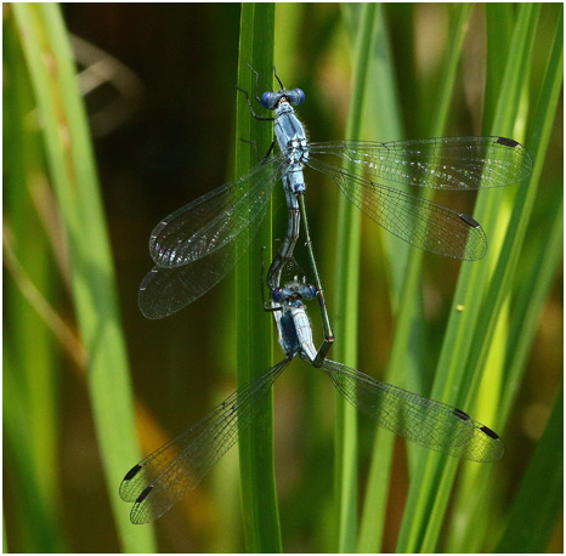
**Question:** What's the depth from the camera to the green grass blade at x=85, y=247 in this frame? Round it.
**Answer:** roughly 0.12 meters

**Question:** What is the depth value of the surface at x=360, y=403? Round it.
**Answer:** roughly 0.11 meters

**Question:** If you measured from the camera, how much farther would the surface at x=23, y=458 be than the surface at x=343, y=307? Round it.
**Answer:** roughly 0.03 meters

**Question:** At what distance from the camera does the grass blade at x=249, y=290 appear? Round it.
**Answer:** roughly 0.10 meters

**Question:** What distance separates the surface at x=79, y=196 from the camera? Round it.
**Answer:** roughly 0.12 meters

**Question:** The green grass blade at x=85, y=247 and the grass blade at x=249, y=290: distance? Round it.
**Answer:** roughly 0.03 meters

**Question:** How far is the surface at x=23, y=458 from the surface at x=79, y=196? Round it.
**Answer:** roughly 0.04 meters

